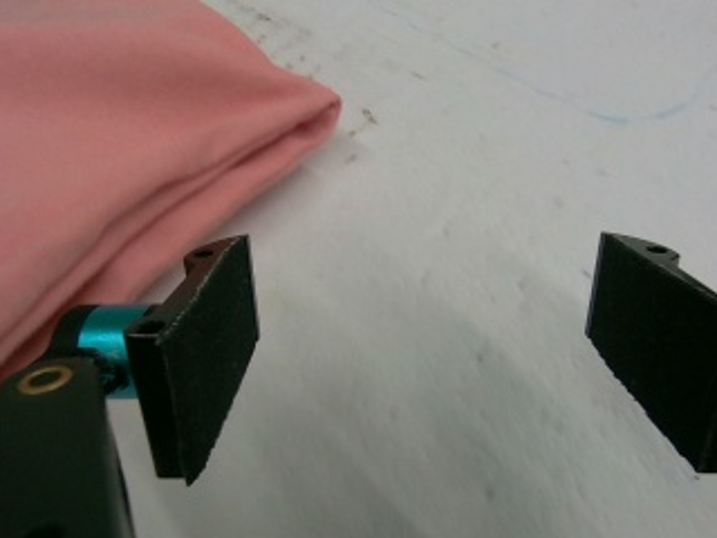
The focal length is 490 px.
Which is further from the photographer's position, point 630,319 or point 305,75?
point 305,75

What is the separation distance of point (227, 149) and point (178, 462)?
95mm

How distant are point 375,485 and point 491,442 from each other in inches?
1.19

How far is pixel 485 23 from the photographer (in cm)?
21.2

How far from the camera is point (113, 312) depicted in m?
0.078

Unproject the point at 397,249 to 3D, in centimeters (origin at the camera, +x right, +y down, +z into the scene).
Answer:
(1.2, -0.6, 14.9)

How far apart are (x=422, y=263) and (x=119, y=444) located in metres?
0.091

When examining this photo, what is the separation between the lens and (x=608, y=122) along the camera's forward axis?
178mm

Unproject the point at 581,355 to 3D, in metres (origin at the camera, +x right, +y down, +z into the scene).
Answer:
(0.060, 0.023, 0.130)

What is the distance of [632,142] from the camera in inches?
6.78

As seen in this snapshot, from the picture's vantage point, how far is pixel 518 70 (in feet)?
0.638

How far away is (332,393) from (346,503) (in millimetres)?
26

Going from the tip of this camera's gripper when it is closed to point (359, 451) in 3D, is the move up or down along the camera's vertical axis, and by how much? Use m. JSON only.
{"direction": "down", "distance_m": 0.038}

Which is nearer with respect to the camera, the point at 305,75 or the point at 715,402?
the point at 715,402

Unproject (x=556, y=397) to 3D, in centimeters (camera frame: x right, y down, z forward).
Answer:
(5.1, 3.3, 12.4)

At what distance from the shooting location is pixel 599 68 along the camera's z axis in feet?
0.638

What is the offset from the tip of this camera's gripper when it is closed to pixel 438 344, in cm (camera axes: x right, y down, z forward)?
(0.9, 1.4, 2.1)

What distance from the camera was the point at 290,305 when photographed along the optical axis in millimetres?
140

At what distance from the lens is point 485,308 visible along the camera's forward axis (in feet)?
0.453

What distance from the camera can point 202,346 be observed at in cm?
7.6

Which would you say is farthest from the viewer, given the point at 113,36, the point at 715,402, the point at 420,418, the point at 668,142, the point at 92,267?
the point at 668,142

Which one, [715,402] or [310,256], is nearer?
[715,402]

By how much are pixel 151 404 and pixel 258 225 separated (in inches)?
3.69

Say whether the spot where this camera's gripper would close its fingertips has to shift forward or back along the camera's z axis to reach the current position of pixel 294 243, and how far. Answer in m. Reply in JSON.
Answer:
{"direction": "forward", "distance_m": 0.039}

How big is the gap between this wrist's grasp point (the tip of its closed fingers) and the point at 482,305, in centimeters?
3.6

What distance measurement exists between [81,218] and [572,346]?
0.126m

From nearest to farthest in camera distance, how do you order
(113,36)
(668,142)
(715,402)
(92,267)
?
(715,402)
(92,267)
(113,36)
(668,142)
